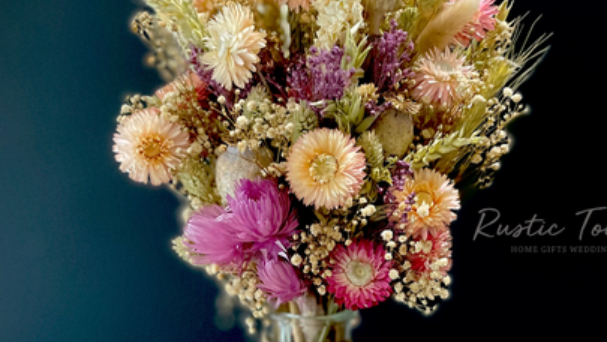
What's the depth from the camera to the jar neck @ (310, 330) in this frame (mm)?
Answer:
I'd estimate 486 mm.
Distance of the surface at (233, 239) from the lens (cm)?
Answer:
Its depth is about 42.2 cm.
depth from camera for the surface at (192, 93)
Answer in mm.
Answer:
That's 441 mm.
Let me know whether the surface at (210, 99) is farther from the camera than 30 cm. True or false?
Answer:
true
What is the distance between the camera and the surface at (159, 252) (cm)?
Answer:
Roughly 72.2 cm from the viewpoint.
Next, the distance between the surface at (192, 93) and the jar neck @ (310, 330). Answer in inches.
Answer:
Roughly 5.9 in in a straight line.
